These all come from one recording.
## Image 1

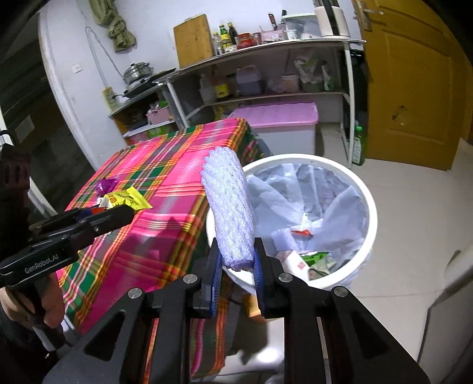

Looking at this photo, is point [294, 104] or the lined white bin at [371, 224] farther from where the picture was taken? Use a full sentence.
Between point [294, 104] and the lined white bin at [371, 224], the object deeper in the scene is point [294, 104].
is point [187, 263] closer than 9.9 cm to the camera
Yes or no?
No.
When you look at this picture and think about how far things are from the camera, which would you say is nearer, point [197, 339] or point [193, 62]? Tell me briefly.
Depth-wise, of point [197, 339] and point [193, 62], the nearer is point [197, 339].
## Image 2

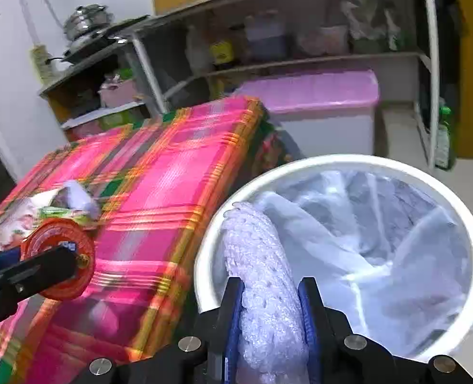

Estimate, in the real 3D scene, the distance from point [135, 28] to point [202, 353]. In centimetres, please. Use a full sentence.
The segment joining point [135, 28] and point [202, 353] has a length of 114 cm.
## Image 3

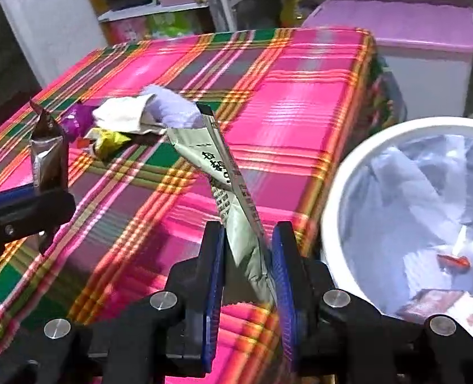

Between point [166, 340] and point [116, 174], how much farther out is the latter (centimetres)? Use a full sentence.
The offset in depth of point [116, 174] relative to point [166, 340] is 26 cm.
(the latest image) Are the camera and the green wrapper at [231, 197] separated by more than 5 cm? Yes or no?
Yes.
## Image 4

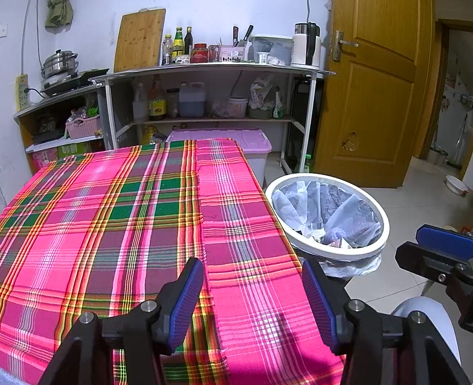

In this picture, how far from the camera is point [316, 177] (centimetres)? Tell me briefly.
Point [316, 177] appears at a camera distance of 48 cm.
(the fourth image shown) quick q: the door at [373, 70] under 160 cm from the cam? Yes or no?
Yes.
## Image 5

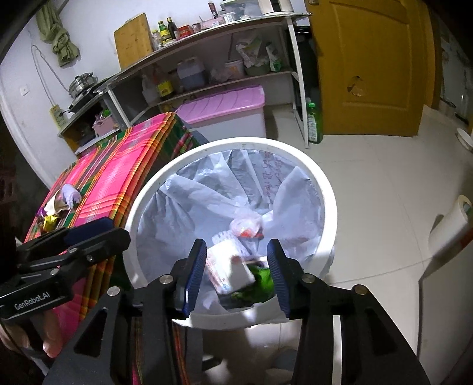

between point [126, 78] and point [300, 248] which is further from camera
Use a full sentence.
Given point [126, 78] and point [300, 248], the farther one from the lens is point [126, 78].
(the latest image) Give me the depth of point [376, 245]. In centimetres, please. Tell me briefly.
The distance from the camera to point [376, 245] is 52 cm.
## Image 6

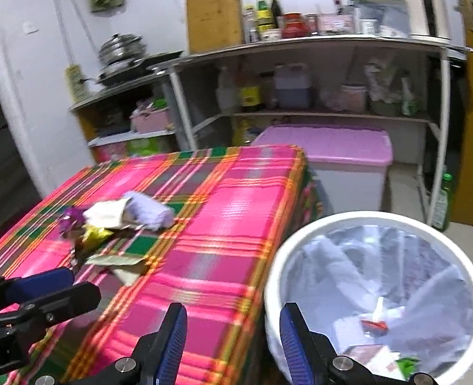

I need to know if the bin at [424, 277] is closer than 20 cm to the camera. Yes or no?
No.
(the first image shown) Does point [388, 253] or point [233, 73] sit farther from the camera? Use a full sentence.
Between point [388, 253] and point [233, 73], the more distant from the lens is point [233, 73].
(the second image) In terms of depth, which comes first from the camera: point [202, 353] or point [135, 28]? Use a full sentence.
Between point [202, 353] and point [135, 28], the one more in the foreground is point [202, 353].
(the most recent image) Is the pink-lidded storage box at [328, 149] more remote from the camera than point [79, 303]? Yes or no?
Yes.
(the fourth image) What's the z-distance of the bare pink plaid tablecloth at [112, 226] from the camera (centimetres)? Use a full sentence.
The photo places the bare pink plaid tablecloth at [112, 226] at a depth of 28 cm.
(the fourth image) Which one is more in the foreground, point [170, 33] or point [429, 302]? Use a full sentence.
Looking at point [170, 33] and point [429, 302], the camera sits closer to point [429, 302].
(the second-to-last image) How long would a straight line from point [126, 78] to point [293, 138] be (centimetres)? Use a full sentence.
The actual distance between point [126, 78] and point [293, 138] is close to 119 cm.
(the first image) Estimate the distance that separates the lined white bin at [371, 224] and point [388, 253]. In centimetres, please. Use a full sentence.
A straight line from the lined white bin at [371, 224] to point [388, 253] would be 61 cm long.
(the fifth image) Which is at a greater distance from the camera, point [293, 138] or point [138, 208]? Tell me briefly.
For point [293, 138] versus point [138, 208], the deeper object is point [293, 138].
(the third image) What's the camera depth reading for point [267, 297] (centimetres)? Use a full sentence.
Relative to the camera, point [267, 297] sits at a depth of 12 cm.
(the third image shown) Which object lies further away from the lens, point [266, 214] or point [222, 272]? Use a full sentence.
Of point [266, 214] and point [222, 272], the one sitting further away is point [266, 214].
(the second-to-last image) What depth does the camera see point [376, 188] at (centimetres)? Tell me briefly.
In camera coordinates, point [376, 188] has a depth of 66 cm.
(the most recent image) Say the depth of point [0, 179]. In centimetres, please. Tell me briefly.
Looking through the camera, point [0, 179] is about 238 cm away.
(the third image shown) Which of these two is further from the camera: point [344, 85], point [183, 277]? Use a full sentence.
Between point [183, 277] and point [344, 85], the one that lies farther from the camera is point [344, 85].
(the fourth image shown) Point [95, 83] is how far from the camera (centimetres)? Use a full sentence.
From where the picture was taken, point [95, 83] is about 84 cm away.
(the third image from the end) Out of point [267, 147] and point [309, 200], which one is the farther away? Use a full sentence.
Between point [267, 147] and point [309, 200], the greater distance from the camera belongs to point [267, 147].
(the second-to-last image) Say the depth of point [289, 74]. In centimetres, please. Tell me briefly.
The depth of point [289, 74] is 98 cm.
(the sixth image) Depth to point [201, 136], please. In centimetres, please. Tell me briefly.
Along the camera's viewing axis, point [201, 136] is 128 cm out.
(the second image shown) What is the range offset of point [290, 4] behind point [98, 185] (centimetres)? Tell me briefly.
Depth-wise, point [290, 4] exceeds point [98, 185] by 69 cm.
